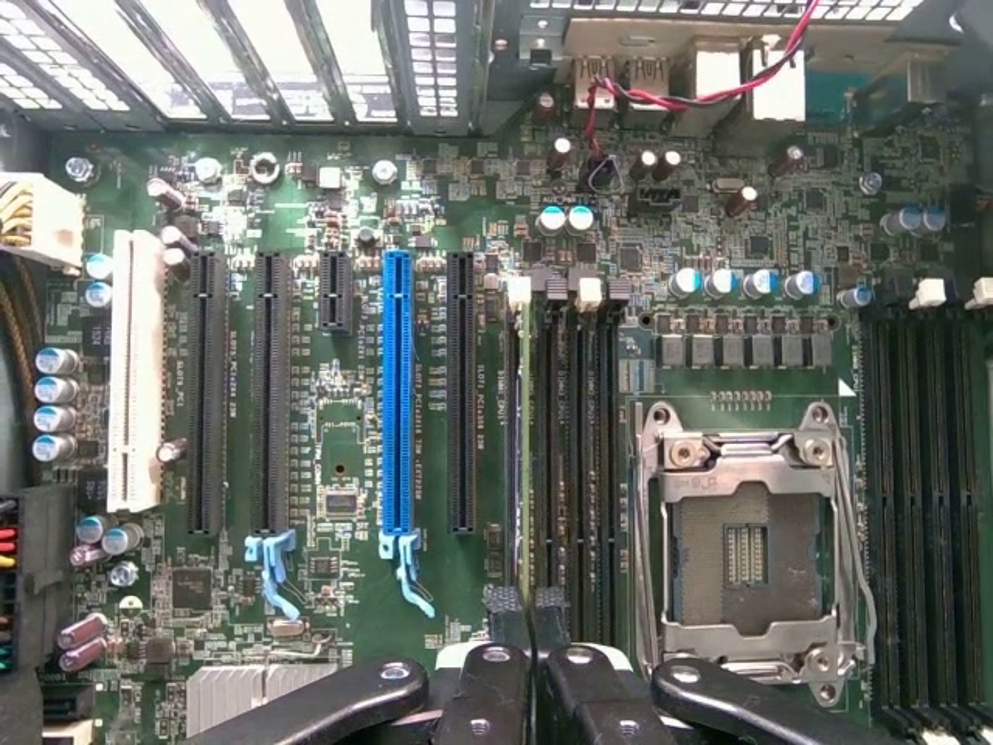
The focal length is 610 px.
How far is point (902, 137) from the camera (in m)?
0.22
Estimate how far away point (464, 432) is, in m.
0.20
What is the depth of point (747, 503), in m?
0.20
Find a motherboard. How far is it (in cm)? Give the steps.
Position in the image: (425, 376)
Edge pixels: (43, 440), (969, 413)
Size in pixels = sqrt((969 - 43)^2 + (440 - 413)^2) = 926 px
Real size: about 30.8 cm
Distance from the camera = focal length * real size / size in pixels = 610 * 30.8 / 926 = 20.3 cm
